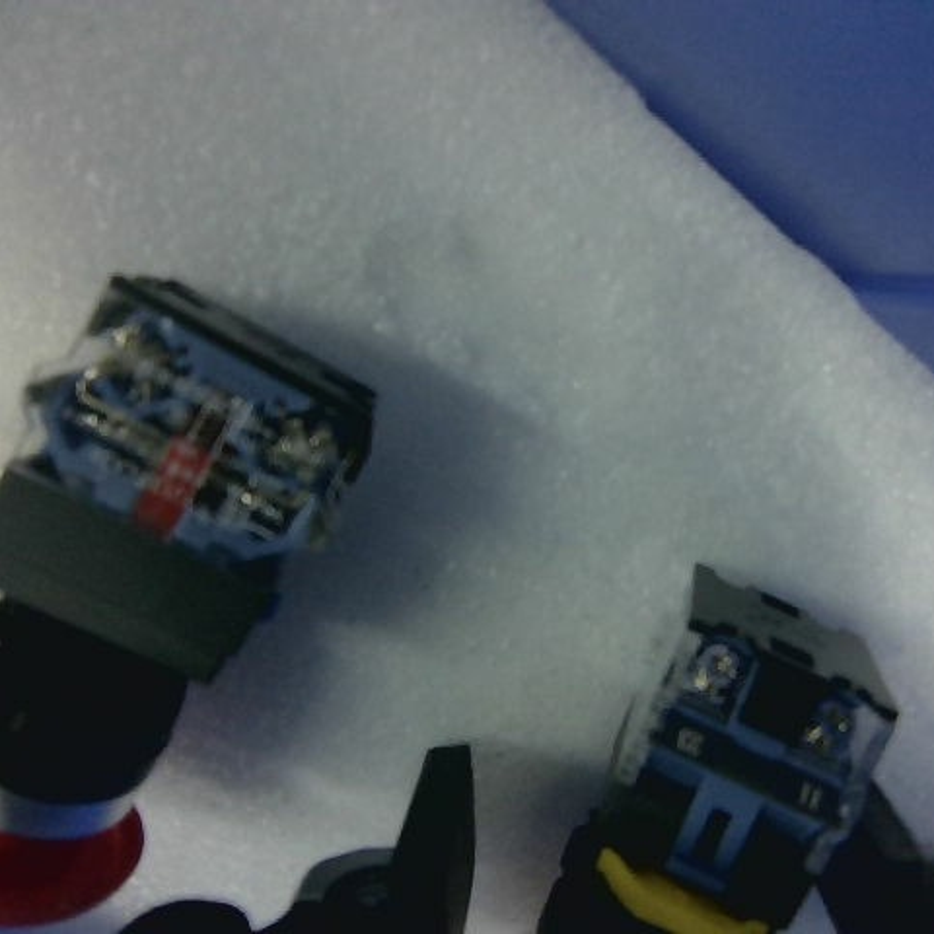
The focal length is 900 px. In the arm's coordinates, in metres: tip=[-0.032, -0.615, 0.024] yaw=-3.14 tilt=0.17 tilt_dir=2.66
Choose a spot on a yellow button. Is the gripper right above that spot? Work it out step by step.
Yellow button: pixel (746, 779)
Where the gripper would land: (633, 793)
Gap right in the picture: about 0.008 m
Gap up in the picture: about 0.022 m
Picture right, in the arm's axes = (cos(yaw), sin(yaw)) = (cos(-3.14), sin(-3.14)) = (-1.000, -0.002)
Picture up, in the arm's axes = (-sin(yaw), cos(yaw)) = (0.002, -1.000)
Move = gap right * picture right + gap up * picture up = 0.008 * (-1.000, -0.002) + 0.022 * (0.002, -1.000) = (-0.008, -0.022) m
Target = tip + move = (-0.032, -0.615) + (-0.008, -0.022) = (-0.040, -0.637) m
Distance to move = sqrt((-0.008)^2 + (-0.022)^2) = 0.023 m
Lined up (within 0.02 m)? 0.023 >= 0.02, so no
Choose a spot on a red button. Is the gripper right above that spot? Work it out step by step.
Red button: pixel (34, 868)
Where the gripper would land: (633, 793)
Gap right in the picture: about -0.085 m
Gap up in the picture: about 0.017 m (as if seen from straight overhead; perspective puts the point's pixel below the landing spot)
Picture right, in the arm's axes = (cos(yaw), sin(yaw)) = (cos(-3.14), sin(-3.14)) = (-1.000, -0.002)
Picture up, in the arm's axes = (-sin(yaw), cos(yaw)) = (0.002, -1.000)
Move = gap right * picture right + gap up * picture up = -0.085 * (-1.000, -0.002) + 0.017 * (0.002, -1.000) = (0.085, -0.017) m
Target = tip + move = (-0.032, -0.615) + (0.085, -0.017) = (0.053, -0.632) m
Distance to move = sqrt(0.085^2 + (-0.017)^2) = 0.087 m
Lined up (within 0.02 m)? 0.087 >= 0.02, so no
